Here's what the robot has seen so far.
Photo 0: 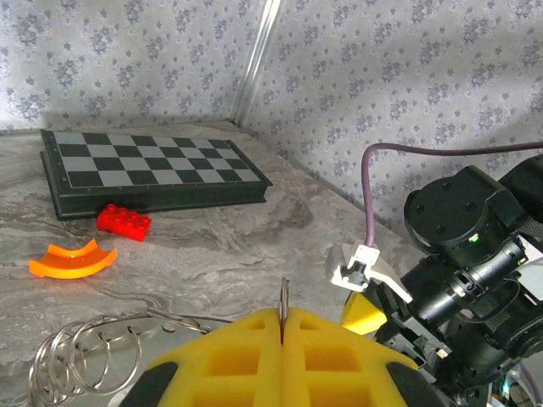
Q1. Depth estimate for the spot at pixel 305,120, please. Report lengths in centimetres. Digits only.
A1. 91.3

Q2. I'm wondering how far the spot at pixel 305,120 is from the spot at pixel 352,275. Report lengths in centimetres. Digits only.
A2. 67.5

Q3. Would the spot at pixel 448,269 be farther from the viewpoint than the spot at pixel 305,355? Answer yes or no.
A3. Yes

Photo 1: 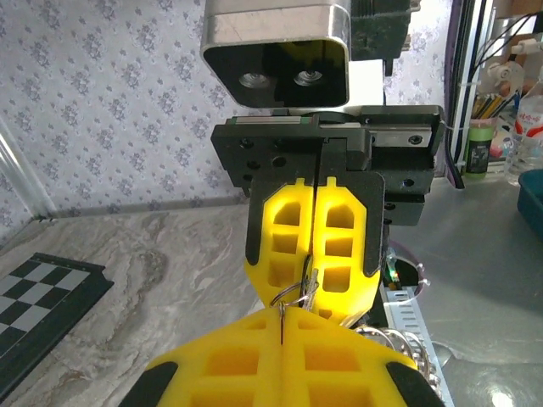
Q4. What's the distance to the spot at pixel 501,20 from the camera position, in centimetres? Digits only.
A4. 56.7

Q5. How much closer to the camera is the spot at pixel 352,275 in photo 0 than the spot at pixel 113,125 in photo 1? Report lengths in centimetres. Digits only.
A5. 45.1

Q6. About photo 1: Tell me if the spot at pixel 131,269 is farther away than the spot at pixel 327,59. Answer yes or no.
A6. Yes

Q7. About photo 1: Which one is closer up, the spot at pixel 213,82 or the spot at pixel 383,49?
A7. spot at pixel 383,49

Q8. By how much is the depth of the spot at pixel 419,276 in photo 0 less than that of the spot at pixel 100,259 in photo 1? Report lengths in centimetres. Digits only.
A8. 34.4

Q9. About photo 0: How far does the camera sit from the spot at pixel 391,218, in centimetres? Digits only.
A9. 83.6

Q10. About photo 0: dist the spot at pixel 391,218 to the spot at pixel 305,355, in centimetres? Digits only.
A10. 81.9

